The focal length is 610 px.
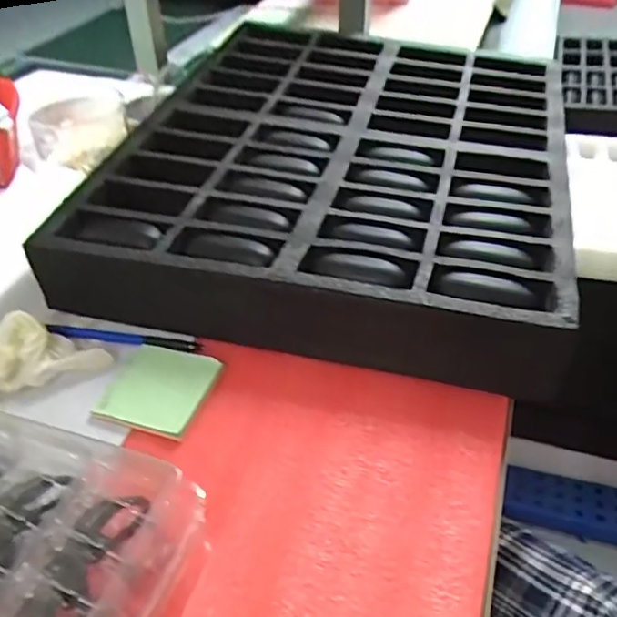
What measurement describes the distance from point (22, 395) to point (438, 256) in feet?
1.143

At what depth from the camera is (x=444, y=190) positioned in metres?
0.585

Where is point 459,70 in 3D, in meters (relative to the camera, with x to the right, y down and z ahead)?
(0.206, -0.326, 0.838)

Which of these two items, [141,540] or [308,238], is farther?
[308,238]

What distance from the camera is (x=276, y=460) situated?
0.434 meters

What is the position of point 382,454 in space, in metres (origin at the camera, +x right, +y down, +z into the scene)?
(0.053, 0.104, 0.435)

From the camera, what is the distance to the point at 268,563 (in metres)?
0.375

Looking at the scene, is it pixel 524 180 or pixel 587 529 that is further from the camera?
pixel 587 529

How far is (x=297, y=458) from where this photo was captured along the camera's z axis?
433 millimetres

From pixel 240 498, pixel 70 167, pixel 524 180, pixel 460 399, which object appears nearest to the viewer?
pixel 240 498

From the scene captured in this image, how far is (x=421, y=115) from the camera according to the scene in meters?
0.728

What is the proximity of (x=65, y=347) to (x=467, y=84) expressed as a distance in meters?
0.604

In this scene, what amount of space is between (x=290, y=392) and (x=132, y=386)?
124 mm

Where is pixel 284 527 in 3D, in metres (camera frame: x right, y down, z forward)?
(-0.016, 0.141, 0.394)

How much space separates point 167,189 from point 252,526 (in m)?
0.333

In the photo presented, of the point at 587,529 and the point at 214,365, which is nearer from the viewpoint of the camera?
the point at 214,365

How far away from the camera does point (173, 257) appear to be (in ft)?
1.628

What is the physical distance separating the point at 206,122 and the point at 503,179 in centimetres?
33.6

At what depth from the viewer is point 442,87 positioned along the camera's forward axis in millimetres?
789

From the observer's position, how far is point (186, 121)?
0.699m

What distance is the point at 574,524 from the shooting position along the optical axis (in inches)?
45.93

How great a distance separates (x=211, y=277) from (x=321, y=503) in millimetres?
193

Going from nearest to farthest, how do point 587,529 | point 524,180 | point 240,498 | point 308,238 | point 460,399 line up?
1. point 240,498
2. point 460,399
3. point 308,238
4. point 524,180
5. point 587,529
